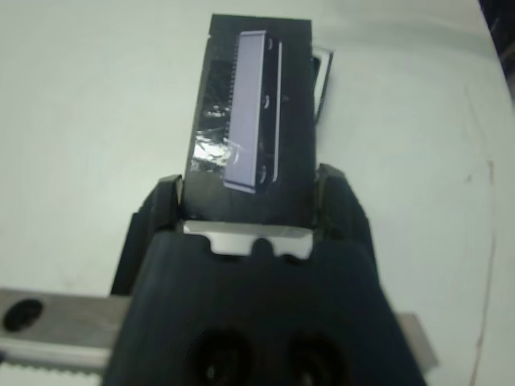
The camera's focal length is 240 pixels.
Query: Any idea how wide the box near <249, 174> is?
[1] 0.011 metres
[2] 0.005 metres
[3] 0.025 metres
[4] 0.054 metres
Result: 4
